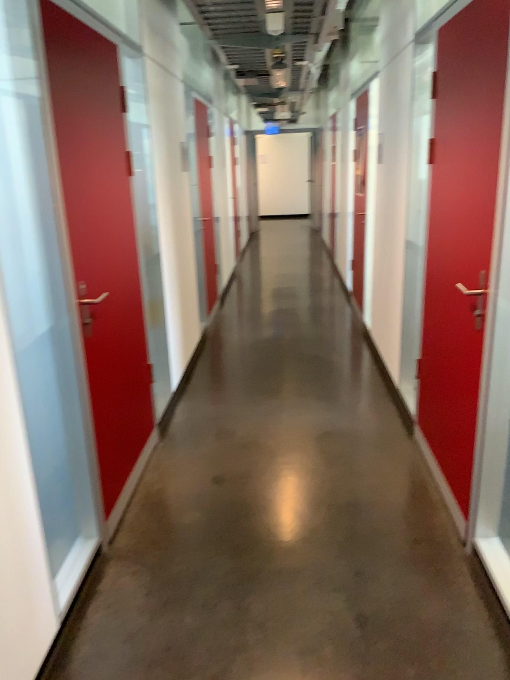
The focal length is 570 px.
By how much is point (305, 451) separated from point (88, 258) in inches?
65.5

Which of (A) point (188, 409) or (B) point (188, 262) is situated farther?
(B) point (188, 262)

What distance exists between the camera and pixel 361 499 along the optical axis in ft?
8.91

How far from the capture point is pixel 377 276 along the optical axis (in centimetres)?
452

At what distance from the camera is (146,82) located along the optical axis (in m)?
3.07

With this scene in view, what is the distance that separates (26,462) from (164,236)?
2164 mm

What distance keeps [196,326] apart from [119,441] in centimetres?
221

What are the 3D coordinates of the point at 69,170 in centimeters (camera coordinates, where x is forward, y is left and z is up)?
(205, 67, 59)

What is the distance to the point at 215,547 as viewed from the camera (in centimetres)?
241

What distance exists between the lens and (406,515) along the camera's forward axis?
8.44ft

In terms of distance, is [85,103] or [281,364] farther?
[281,364]

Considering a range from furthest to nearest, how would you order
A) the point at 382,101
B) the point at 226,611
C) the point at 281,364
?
the point at 281,364
the point at 382,101
the point at 226,611

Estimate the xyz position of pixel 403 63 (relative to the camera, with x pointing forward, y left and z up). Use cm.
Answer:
(350, -92, 166)

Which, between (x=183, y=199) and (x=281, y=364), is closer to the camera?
(x=183, y=199)

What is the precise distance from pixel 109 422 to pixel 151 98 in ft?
6.17

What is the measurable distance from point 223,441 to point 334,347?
1.82m

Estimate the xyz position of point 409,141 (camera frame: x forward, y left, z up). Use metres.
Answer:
(3.36, -0.92, 1.13)

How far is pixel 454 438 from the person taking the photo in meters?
2.50

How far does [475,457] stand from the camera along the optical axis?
90.3 inches

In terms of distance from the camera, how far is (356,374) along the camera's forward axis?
14.0 feet

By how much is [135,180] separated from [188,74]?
76.2 inches

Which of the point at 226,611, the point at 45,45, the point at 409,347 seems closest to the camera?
the point at 45,45

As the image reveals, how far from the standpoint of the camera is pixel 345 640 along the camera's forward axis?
1918mm
